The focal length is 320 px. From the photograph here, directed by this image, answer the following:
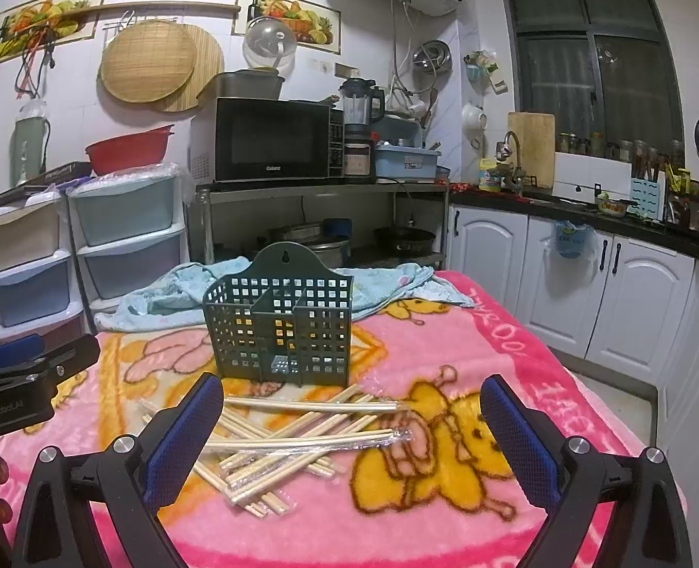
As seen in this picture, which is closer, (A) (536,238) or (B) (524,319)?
(A) (536,238)

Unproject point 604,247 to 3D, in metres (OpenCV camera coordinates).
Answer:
(1.027, -0.154, 0.963)

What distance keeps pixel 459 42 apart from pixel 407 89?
48.5 cm

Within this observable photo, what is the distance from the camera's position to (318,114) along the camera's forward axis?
3.037 ft

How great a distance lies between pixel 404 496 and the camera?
0.219 m

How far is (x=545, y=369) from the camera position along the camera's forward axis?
1.205ft

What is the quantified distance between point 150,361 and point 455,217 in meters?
1.458

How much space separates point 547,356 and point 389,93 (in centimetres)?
165.5

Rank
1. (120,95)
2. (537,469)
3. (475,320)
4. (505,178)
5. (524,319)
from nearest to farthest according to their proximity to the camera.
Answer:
(537,469) < (475,320) < (120,95) < (524,319) < (505,178)

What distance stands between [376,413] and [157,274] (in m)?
0.776

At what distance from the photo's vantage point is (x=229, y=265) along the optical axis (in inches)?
27.01

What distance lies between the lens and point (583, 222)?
3.346ft

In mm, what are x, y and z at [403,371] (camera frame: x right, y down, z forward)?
(69, 111, 389)

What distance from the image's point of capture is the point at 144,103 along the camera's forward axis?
0.811m

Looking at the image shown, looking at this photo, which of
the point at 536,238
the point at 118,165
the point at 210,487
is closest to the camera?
the point at 210,487

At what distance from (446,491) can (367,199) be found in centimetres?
156.5

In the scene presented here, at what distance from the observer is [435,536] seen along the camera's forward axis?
0.177 meters

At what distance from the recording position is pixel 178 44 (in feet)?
2.623

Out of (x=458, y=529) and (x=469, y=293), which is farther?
(x=469, y=293)

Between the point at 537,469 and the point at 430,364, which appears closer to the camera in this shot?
the point at 537,469

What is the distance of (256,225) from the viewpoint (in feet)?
4.199

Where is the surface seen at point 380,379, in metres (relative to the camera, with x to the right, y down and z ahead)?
(0.038, 0.118, 0.376)

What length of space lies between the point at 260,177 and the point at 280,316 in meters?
0.672
